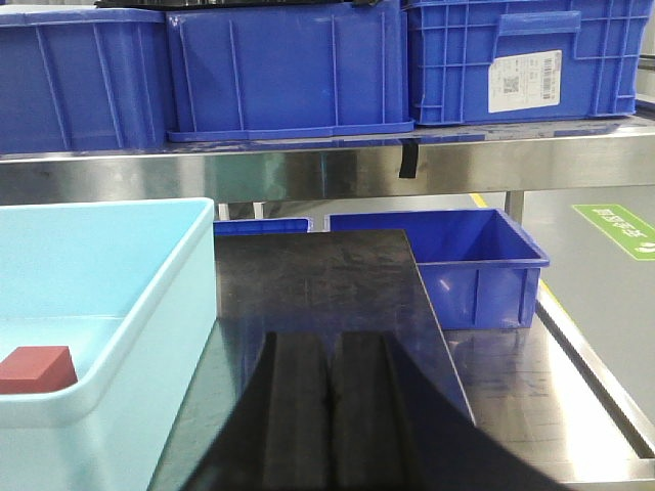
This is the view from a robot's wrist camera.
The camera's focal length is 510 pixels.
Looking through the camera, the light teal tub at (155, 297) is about 10 in away.
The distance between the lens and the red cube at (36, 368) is 12 in.
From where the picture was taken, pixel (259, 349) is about 15 in away.
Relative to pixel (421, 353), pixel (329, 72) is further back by 13 in.
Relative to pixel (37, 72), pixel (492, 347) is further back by 18 in.
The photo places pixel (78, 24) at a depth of 23 in.
